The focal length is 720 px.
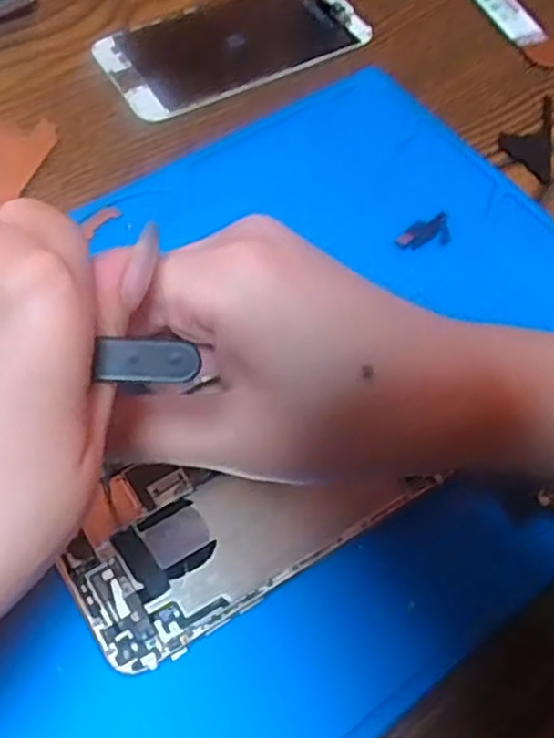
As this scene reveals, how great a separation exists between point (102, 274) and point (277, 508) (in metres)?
0.127

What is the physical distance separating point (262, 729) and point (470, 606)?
7.9cm

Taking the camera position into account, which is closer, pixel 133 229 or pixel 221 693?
pixel 221 693

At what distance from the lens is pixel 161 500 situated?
0.245 m

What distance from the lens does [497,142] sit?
1.167 feet

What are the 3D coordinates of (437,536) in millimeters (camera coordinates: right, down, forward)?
(55, 58, 250)

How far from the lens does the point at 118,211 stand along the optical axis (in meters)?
0.311

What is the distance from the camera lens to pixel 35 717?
0.213m

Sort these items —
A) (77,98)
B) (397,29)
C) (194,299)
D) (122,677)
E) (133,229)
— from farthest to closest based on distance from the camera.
(397,29), (77,98), (133,229), (122,677), (194,299)

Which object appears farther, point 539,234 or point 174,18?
point 174,18

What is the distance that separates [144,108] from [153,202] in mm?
58

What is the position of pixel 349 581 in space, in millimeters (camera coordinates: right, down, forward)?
(24, 71, 240)

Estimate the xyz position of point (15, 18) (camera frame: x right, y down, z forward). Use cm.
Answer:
(-13.3, -17.8, 36.8)

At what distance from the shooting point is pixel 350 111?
13.81 inches

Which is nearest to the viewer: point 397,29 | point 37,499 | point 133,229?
point 37,499

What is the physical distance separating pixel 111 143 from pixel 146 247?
0.633 ft

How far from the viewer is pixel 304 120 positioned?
0.348m

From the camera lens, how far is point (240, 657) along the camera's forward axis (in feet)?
0.736

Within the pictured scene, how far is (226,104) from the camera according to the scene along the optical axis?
1.153ft

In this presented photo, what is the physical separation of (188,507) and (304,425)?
0.283 feet

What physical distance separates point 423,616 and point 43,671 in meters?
0.122

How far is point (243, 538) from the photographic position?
0.806 feet

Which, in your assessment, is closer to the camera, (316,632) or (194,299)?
(194,299)
